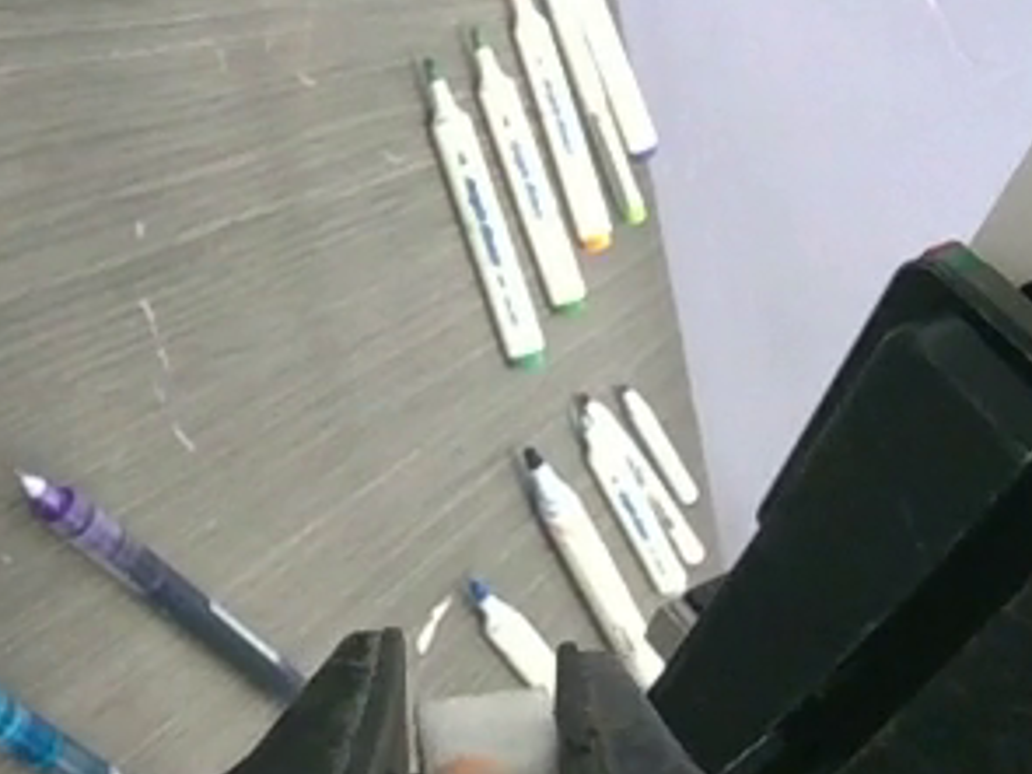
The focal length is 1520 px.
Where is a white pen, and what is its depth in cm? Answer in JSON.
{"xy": [460, 155], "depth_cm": 50.7}
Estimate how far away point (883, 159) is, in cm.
67.8
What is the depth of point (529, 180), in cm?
55.6
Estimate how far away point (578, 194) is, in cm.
59.6
